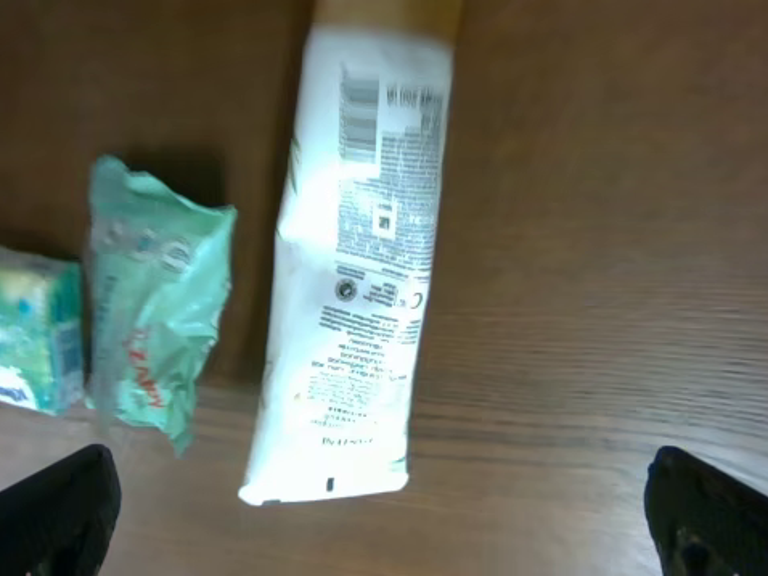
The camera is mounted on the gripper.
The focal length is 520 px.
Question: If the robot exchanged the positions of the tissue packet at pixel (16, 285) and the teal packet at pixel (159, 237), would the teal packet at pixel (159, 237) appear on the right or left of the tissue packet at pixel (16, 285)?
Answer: Left

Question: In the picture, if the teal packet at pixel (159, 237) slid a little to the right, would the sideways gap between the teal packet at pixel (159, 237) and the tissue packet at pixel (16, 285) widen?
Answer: Yes

